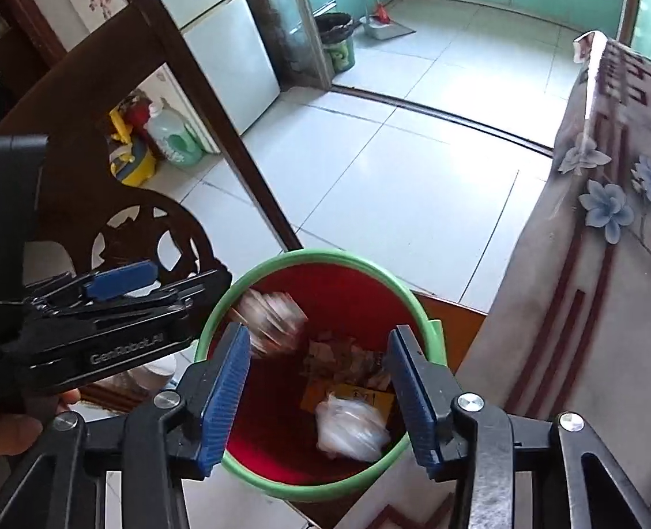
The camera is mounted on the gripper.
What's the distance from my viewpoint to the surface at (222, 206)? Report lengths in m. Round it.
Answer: 1.37
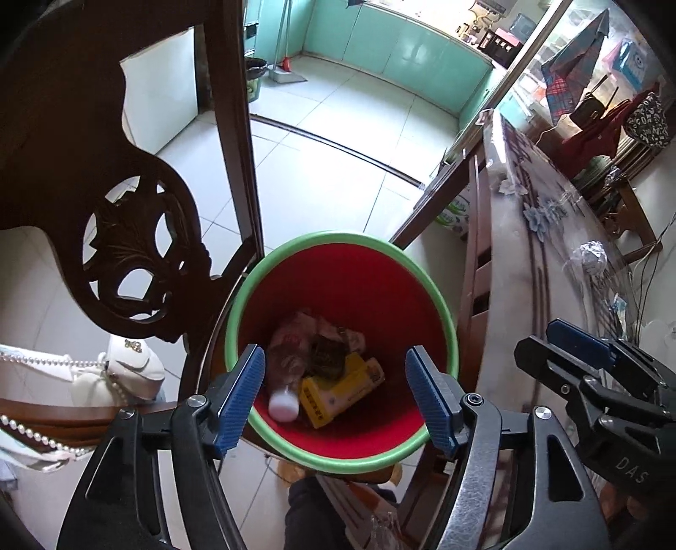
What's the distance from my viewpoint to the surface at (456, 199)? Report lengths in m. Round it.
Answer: 1.08
